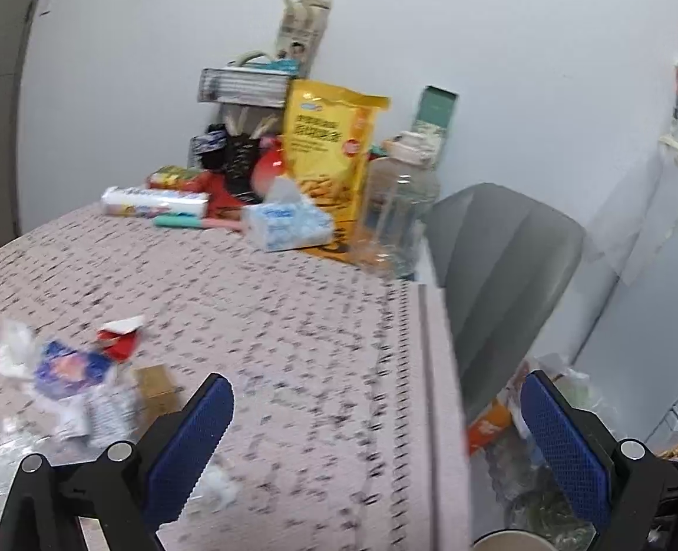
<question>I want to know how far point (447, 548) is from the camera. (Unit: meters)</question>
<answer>approx. 0.198 m</answer>
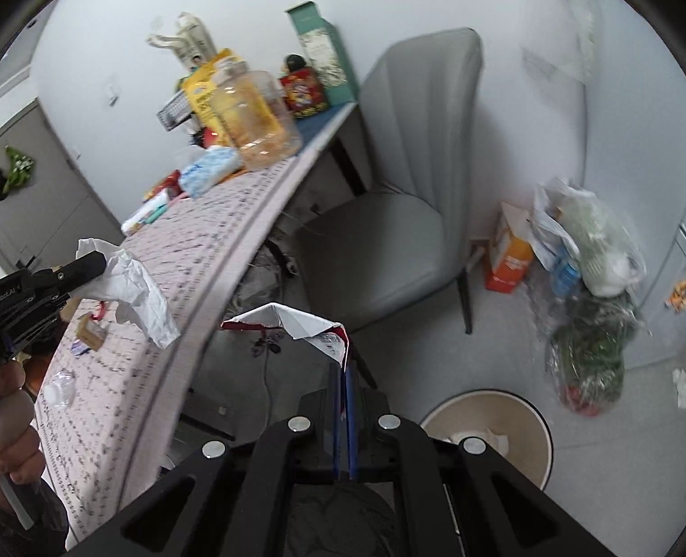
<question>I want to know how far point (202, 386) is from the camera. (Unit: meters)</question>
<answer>approx. 1.132 m</answer>
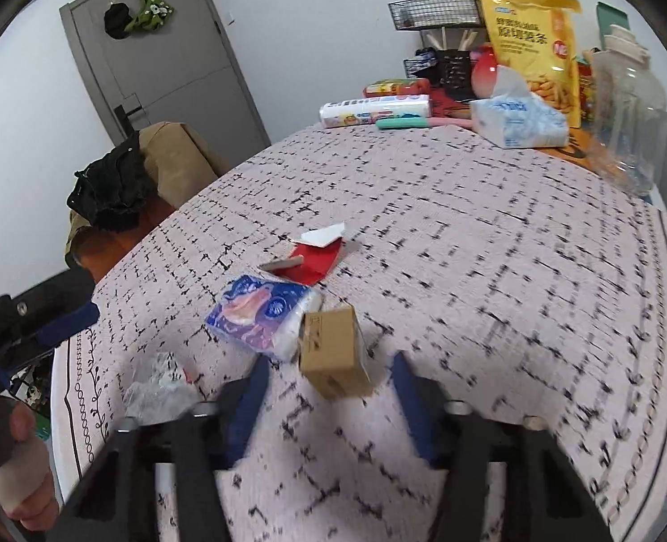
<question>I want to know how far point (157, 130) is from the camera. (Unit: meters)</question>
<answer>approx. 0.543 m</answer>
